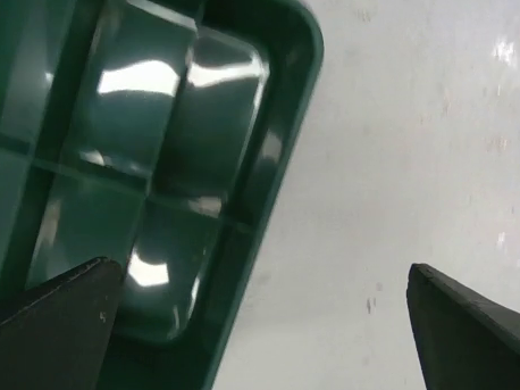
The lateral move that lines the hand up with the green compartment tray at [58, 81] is 0.12 m left.
In the gripper's forward direction, the gap from the tips to the green compartment tray at [58, 81] measures 0.14 m.
